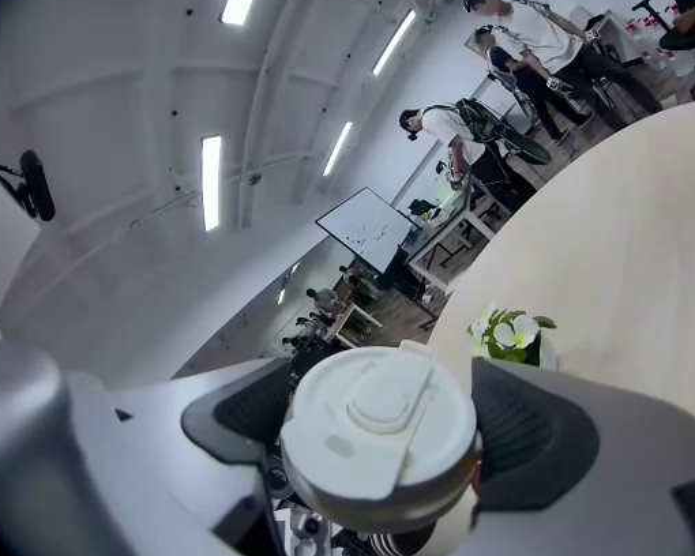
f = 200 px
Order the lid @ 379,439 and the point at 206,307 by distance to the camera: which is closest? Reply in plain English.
The lid @ 379,439 is closer.

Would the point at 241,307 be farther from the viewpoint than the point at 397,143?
no

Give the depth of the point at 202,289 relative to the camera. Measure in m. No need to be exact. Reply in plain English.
2.9 metres, roughly.

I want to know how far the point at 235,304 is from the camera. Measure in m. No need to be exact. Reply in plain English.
Roughly 3.1 metres from the viewpoint.

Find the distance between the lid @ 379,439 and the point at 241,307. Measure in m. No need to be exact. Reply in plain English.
About 3.4 metres, straight-line.

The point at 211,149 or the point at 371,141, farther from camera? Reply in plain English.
the point at 371,141

